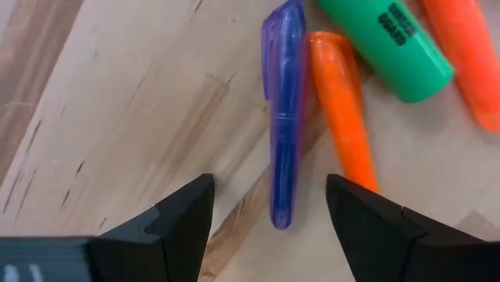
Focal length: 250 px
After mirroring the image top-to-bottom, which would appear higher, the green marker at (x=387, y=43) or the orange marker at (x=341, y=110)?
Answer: The orange marker.
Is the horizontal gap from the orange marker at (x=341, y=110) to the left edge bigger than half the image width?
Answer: Yes.
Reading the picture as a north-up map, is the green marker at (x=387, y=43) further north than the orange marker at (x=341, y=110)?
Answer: Yes.
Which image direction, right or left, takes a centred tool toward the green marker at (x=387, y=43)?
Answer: Right.
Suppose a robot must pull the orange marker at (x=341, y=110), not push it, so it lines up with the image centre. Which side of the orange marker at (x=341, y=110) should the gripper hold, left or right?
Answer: Left.
